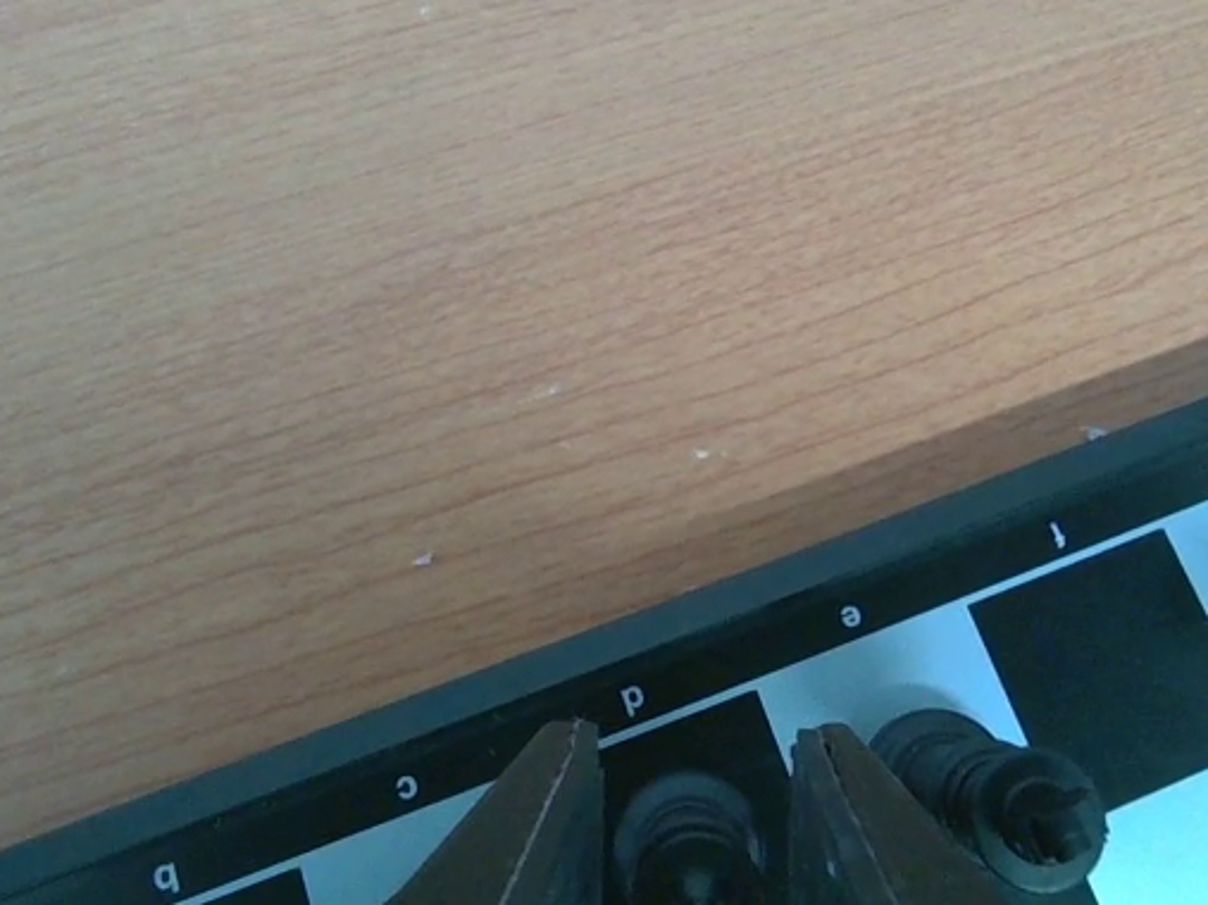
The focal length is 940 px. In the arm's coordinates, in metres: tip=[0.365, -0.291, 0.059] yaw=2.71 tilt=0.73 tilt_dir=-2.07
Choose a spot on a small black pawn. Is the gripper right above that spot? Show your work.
Small black pawn: pixel (689, 853)
Spot straight below the gripper: (687, 774)
Error right in the image: about 0.001 m
Error up in the image: about -0.009 m
Image right, in the arm's axes = (cos(yaw), sin(yaw)) = (cos(2.71), sin(2.71)) = (-0.908, 0.418)
Image up, in the arm's axes = (-sin(yaw), cos(yaw)) = (-0.418, -0.908)
Move = error right * image right + error up * image up = 0.001 * (-0.908, 0.418) + (-0.009) * (-0.418, -0.908) = (0.003, 0.009) m
New position = tip + move = (0.365, -0.291) + (0.003, 0.009) = (0.368, -0.282) m
Distance to move = sqrt(0.003^2 + 0.009^2) = 0.009 m
Lined up (within 0.02 m)? 0.009 < 0.02, so yes
